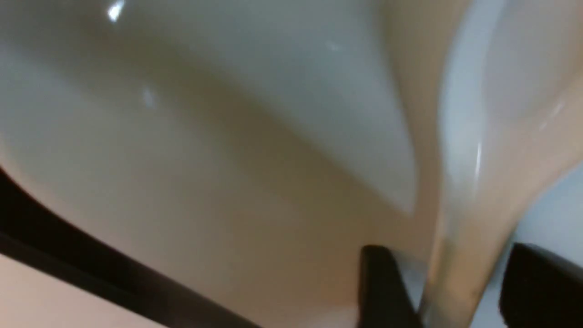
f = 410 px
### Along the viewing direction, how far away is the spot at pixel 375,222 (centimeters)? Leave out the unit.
13.8

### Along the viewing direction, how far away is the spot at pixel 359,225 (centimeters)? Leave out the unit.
13.9

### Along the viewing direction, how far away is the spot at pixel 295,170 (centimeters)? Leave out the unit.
13.2

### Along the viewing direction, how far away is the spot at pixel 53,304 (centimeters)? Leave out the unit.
13.8

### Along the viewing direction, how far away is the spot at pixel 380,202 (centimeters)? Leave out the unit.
13.6

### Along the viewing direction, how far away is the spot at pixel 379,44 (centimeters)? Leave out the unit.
11.6

